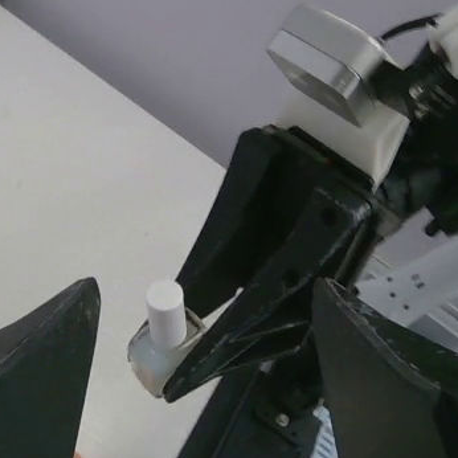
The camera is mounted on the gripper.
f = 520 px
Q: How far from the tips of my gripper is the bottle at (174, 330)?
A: 7.4 cm
